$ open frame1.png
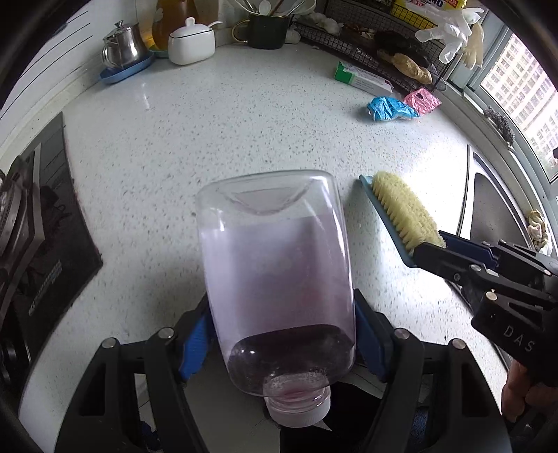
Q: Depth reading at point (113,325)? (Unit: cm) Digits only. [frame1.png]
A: 12.0
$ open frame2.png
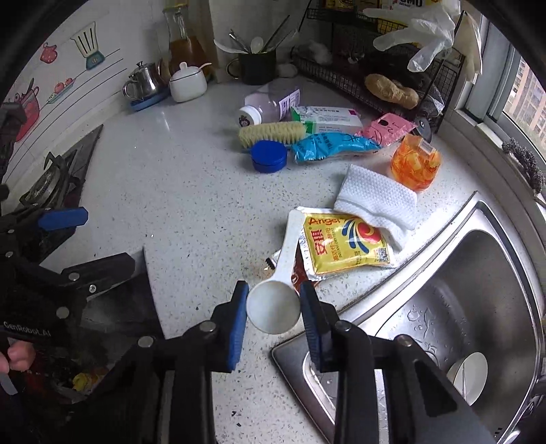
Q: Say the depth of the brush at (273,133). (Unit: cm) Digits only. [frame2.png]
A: 24.8
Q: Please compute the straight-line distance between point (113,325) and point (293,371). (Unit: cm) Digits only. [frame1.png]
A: 14.0
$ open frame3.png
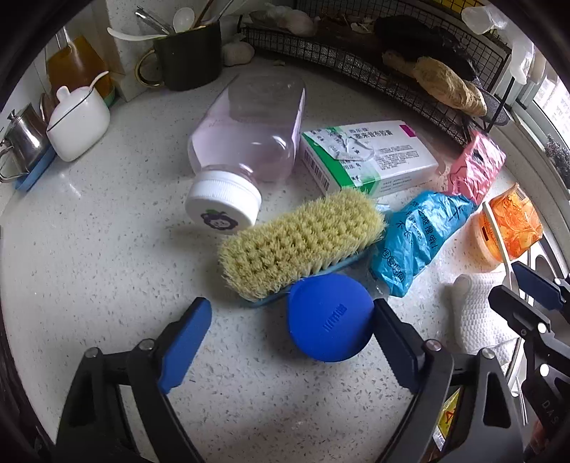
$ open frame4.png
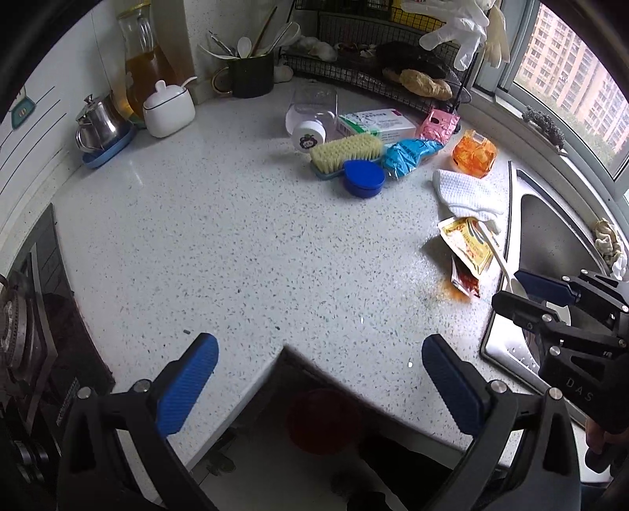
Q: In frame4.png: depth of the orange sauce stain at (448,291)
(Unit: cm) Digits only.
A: 19.9
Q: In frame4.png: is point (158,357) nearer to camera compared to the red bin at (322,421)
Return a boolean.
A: true
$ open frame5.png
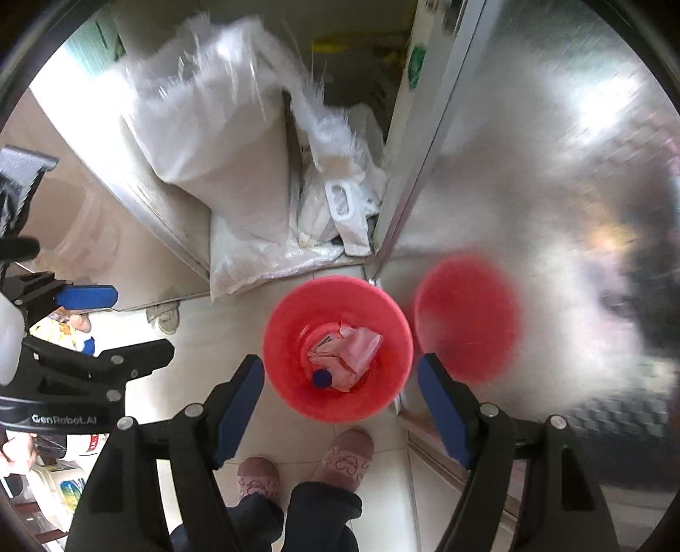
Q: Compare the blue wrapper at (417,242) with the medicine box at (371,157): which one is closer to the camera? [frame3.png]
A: blue wrapper
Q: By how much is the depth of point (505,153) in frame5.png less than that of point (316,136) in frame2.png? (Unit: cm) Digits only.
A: 12.0
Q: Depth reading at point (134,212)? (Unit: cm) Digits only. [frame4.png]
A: 22.7
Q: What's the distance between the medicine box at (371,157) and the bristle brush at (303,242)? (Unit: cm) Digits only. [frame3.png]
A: 8.0
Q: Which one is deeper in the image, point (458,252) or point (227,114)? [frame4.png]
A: point (227,114)
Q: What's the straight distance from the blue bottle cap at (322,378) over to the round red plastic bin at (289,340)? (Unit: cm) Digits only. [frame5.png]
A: 13.1
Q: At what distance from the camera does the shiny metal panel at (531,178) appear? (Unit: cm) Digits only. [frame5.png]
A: 10.6
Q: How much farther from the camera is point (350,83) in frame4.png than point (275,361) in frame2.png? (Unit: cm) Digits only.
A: 22.3
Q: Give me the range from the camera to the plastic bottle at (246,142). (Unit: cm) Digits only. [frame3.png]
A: 10.4
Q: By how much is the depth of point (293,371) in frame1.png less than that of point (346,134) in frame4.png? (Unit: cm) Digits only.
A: 20.4
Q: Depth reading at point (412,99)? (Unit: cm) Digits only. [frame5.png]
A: 20.5
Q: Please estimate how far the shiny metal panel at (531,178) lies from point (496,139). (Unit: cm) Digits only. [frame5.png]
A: 3.9
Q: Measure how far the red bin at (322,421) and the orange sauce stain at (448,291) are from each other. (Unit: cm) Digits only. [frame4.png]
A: 71.8
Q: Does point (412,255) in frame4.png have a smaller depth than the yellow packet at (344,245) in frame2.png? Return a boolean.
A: false
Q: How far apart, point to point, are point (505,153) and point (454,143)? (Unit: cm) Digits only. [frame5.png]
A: 6.4
